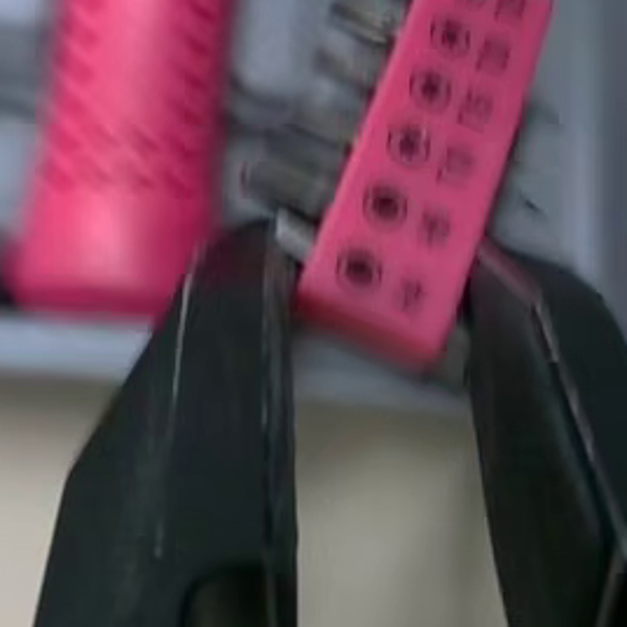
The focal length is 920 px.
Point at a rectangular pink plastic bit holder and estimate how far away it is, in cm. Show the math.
Position in the image: (422, 157)
Endpoints: (362, 125), (502, 182)
Size in the image = sqrt((502 - 362)**2 + (182 - 125)**2) = 151 px
Physical size ~ 1.7 cm
Distance = focal length * physical size / size in the image = 920 * 1.7 / 151 = 10.4 cm
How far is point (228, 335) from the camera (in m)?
0.072
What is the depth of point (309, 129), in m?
0.106
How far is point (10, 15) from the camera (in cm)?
12.1
